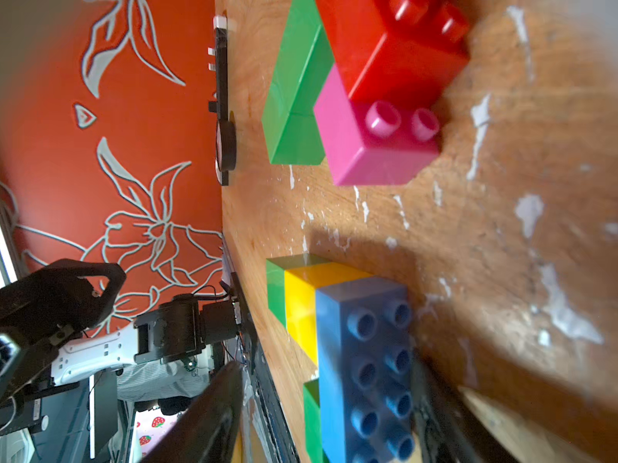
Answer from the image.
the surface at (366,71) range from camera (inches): 2.8
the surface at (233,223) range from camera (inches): 20.4
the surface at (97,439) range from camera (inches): 28.0
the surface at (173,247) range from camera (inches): 26.5
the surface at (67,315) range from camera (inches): 10.6
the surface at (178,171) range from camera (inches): 24.5
